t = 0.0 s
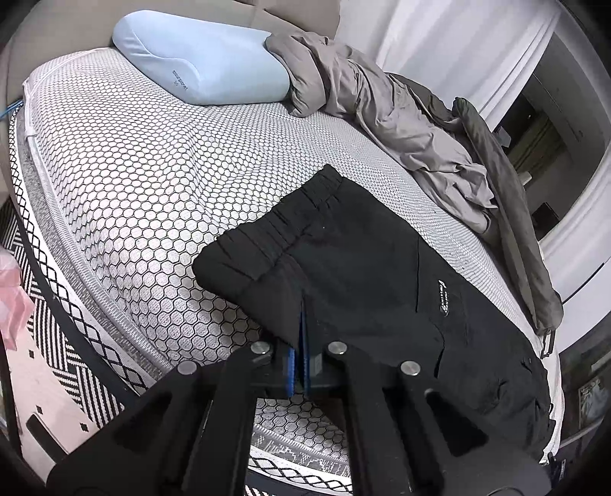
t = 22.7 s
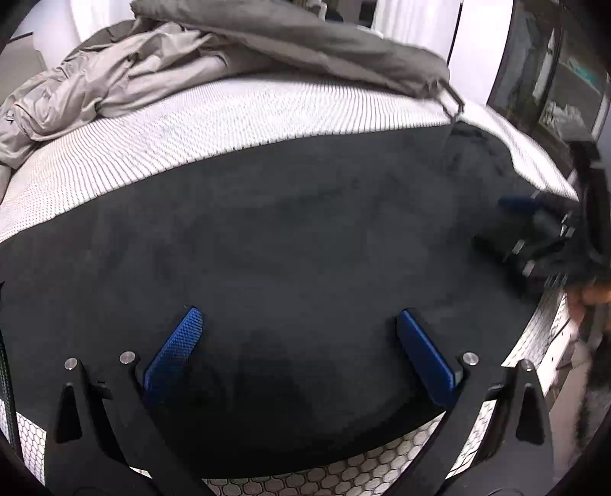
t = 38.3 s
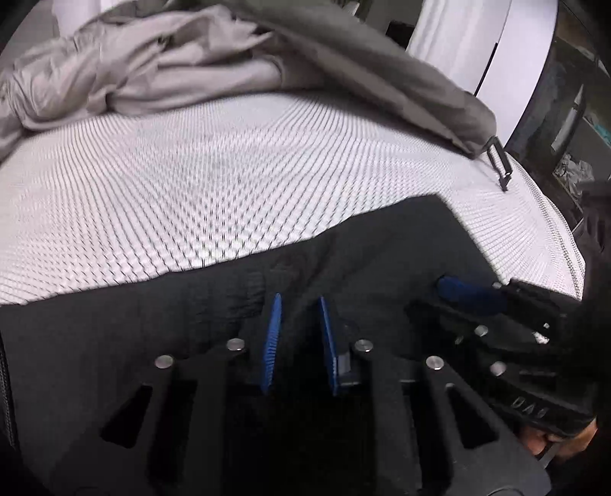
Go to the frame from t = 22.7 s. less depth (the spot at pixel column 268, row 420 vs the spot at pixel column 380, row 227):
the spot at pixel column 268, row 420
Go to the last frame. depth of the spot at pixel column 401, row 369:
6.6 cm
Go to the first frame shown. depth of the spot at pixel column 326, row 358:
7.6 cm
